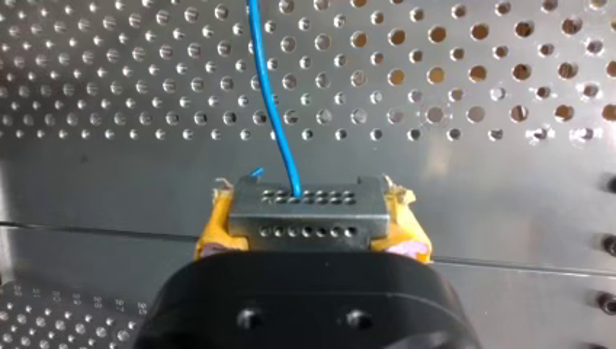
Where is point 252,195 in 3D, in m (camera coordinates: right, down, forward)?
(-0.016, 0.005, 0.125)

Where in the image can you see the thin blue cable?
[268,93]

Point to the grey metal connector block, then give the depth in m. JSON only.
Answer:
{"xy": [305, 208], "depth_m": 0.118}

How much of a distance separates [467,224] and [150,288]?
0.218m

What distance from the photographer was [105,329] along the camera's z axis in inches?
13.09

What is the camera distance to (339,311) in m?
0.075

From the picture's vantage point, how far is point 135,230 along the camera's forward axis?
0.304 metres

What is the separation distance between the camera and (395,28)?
224 mm

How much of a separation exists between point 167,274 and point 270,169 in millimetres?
112

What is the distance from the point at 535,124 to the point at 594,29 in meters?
0.048

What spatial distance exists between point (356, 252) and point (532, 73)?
169 millimetres

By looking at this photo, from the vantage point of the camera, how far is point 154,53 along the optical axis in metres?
0.270

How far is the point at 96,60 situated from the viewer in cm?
28.4

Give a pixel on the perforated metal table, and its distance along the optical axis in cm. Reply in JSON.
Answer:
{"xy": [471, 189], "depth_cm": 23.0}

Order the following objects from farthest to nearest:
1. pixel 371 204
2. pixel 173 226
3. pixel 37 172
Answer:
pixel 37 172
pixel 173 226
pixel 371 204

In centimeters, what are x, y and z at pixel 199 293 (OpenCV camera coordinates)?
(-1.9, 2.1, 7.9)

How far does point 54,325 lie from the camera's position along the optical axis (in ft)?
1.145

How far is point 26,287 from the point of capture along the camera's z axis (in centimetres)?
35.0

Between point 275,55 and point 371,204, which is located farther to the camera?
point 275,55

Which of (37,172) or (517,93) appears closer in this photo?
(517,93)
